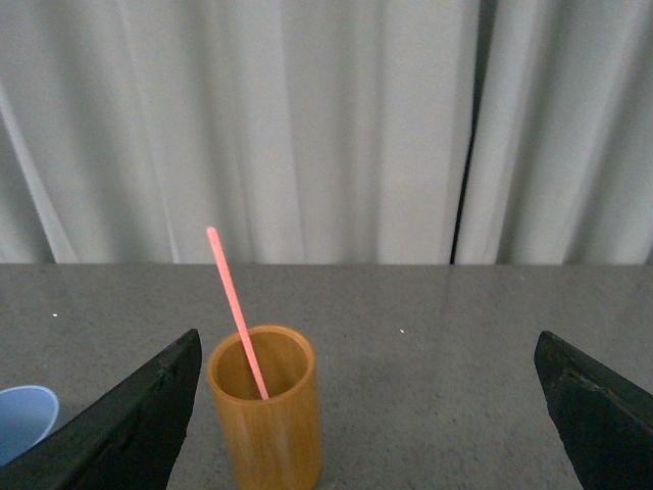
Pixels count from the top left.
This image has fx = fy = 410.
Straight-line range from the fingertips to the holder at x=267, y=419: 18.8 cm.
The side offset from the fingertips to the chopstick works out to 7.7 cm to the left.
The approach-axis offset between the TCP and the chopstick is 16.7 cm.
